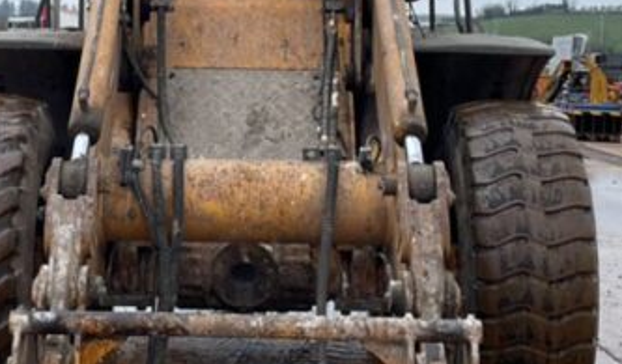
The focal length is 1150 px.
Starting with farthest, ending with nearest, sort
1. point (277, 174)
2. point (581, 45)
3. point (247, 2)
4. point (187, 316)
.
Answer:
point (581, 45) → point (247, 2) → point (277, 174) → point (187, 316)

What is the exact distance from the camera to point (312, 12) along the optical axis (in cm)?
464

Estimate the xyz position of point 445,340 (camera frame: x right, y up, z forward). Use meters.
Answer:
(0.35, -0.42, 3.13)

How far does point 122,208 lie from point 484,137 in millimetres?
1341

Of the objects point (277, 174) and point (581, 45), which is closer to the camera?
point (277, 174)

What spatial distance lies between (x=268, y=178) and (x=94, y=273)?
66 cm

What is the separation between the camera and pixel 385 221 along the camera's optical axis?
3904 millimetres

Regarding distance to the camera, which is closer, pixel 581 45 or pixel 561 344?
pixel 561 344

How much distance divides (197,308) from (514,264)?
135 centimetres

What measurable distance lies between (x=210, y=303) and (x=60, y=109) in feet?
3.51

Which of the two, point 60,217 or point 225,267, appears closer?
point 60,217

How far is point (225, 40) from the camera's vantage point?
4.60 meters

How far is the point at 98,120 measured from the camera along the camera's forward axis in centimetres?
371

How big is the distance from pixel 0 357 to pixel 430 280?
161 centimetres

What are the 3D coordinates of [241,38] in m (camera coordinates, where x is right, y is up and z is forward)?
(-0.28, 0.58, 4.61)

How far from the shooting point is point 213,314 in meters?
3.16

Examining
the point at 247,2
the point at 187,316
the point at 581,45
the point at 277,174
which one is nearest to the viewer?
the point at 187,316

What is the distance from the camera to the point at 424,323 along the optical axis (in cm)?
316

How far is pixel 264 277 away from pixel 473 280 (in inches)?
28.8

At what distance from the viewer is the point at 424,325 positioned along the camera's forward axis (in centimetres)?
315

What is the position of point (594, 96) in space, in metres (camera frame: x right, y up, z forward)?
(4.51, 1.39, 19.01)

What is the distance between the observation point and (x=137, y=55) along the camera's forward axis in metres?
4.42

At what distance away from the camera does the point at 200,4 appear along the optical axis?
4.64m
